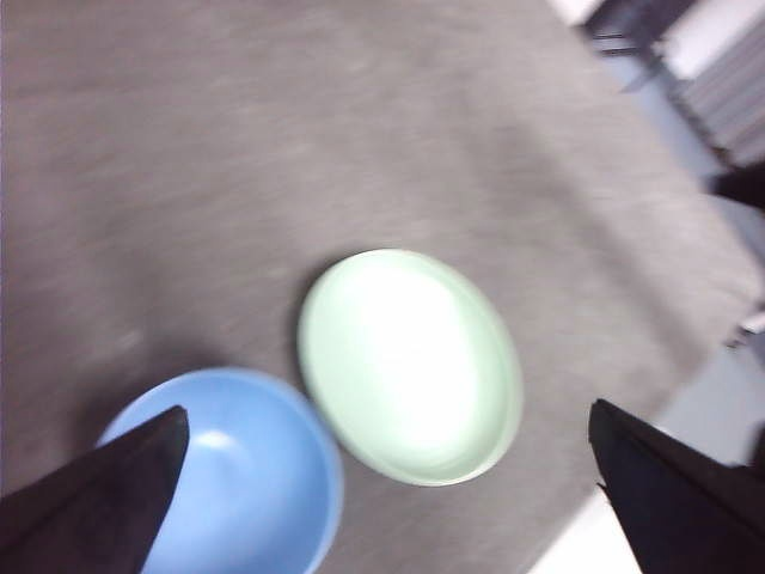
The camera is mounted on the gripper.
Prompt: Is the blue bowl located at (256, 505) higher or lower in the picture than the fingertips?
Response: lower

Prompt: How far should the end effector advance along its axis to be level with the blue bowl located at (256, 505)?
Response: about 17.5cm

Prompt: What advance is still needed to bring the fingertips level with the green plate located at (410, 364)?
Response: about 30.3cm

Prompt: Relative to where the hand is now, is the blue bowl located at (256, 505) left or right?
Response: left

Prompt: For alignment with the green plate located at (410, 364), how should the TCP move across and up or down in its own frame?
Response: right: 1.5cm / down: 15.1cm

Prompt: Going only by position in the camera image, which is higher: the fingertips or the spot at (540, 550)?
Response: the fingertips

